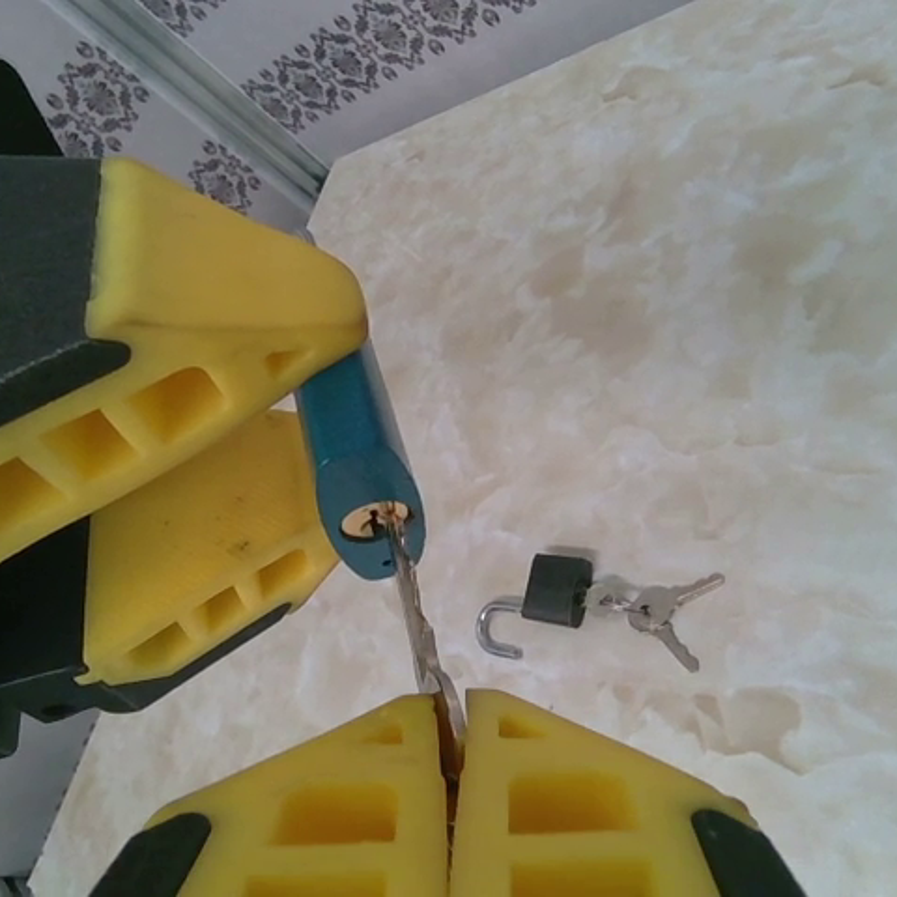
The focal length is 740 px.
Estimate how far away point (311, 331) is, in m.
0.099
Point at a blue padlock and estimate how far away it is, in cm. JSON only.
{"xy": [357, 451], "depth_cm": 9.8}
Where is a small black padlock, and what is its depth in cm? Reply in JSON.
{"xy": [552, 589], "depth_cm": 34.1}
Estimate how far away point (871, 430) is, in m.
0.286
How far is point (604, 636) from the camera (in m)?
0.328
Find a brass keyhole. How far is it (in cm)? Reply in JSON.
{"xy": [376, 522], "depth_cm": 11.3}
